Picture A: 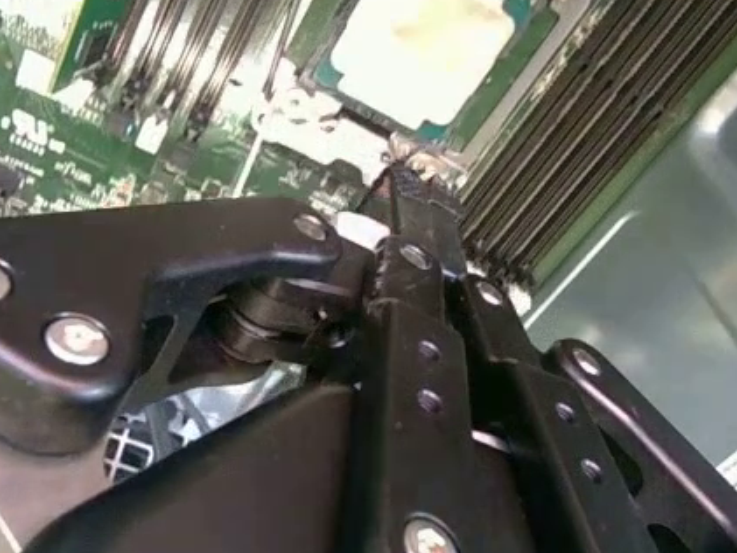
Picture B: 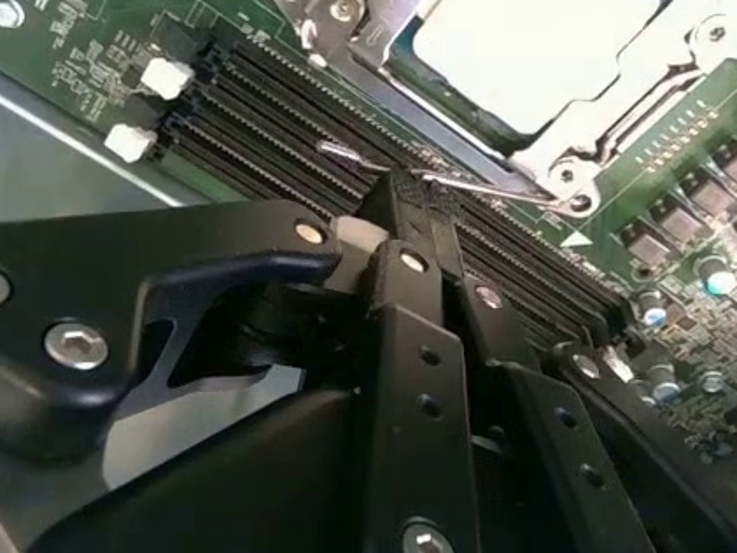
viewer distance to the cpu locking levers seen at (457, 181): 184 mm
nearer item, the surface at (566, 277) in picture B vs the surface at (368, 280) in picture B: the surface at (368, 280) in picture B
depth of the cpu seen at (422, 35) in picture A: 197 mm
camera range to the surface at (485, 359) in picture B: 106 mm
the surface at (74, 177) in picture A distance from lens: 230 mm
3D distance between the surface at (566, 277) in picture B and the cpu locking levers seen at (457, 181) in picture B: 46 mm
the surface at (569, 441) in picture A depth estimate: 89 mm
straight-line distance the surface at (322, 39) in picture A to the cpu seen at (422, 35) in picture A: 29 mm
